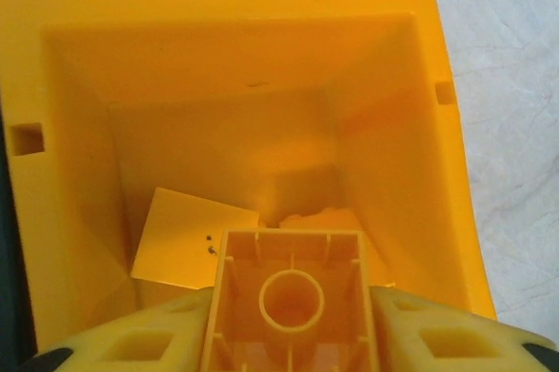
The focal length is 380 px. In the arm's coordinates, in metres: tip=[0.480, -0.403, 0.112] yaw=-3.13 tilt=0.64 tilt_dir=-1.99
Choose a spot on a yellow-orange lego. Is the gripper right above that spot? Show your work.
Yellow-orange lego: at (291, 303)
Going straight down, the gripper lands at: (295, 307)
Offset right in the image ≈ -0.002 m
Offset up in the image ≈ 0.002 m
Image right, in the arm's axes = (cos(yaw), sin(yaw)) = (cos(-3.13), sin(-3.13)) = (-1.000, -0.012)
Image up, in the arm's axes = (-sin(yaw), cos(yaw)) = (0.012, -1.000)
Move = offset right × image right + offset up × image up = -0.002 × (-1.000, -0.012) + 0.002 × (0.012, -1.000) = (0.002, -0.002) m
New position = tip + move = (0.480, -0.403) + (0.002, -0.002) = (0.482, -0.405) m
Length of the move = √(0.002² + (-0.002)²) = 0.003 m
Lined up (within 0.02 m)? 0.003 < 0.02, so yes
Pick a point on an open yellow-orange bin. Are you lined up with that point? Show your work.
Open yellow-orange bin: at (211, 5)
Going straight down, the gripper lands at: (295, 307)
Offset right in the image ≈ -0.022 m
Offset up in the image ≈ 0.077 m
Image right, in the arm's axes = (cos(yaw), sin(yaw)) = (cos(-3.13), sin(-3.13)) = (-1.000, -0.012)
Image up, in the arm's axes = (-sin(yaw), cos(yaw)) = (0.012, -1.000)
Move = offset right × image right + offset up × image up = -0.022 × (-1.000, -0.012) + 0.077 × (0.012, -1.000) = (0.023, -0.077) m
New position = tip + move = (0.480, -0.403) + (0.023, -0.077) = (0.503, -0.480) m
Length of the move = √(0.023² + (-0.077)²) = 0.080 m
Lined up (within 0.02 m)? 0.080 ≥ 0.02, so no
